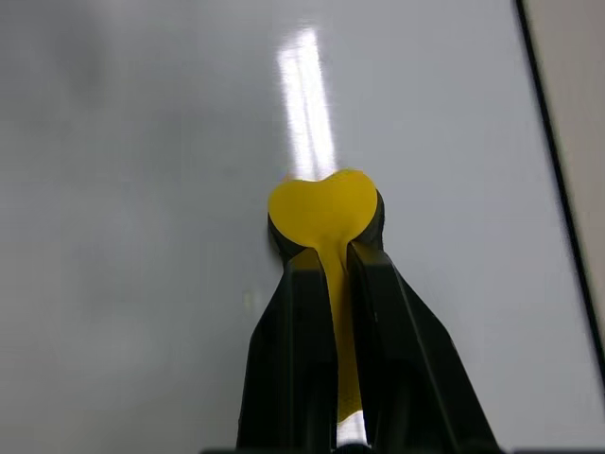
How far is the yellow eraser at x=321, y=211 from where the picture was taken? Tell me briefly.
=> About 10.6 centimeters from the camera.
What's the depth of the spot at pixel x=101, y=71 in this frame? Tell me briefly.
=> About 12.5 centimeters.
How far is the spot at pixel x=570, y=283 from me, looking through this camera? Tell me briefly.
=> About 11.9 centimeters.
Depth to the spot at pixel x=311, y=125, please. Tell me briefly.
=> About 12.6 centimeters from the camera.
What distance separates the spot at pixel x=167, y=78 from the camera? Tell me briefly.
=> Its depth is about 12.5 centimeters.
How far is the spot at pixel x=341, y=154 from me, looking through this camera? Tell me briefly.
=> The camera is 12.5 centimeters from the spot at pixel x=341, y=154.
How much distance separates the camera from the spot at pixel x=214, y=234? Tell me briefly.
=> Depth: 11.8 centimeters.
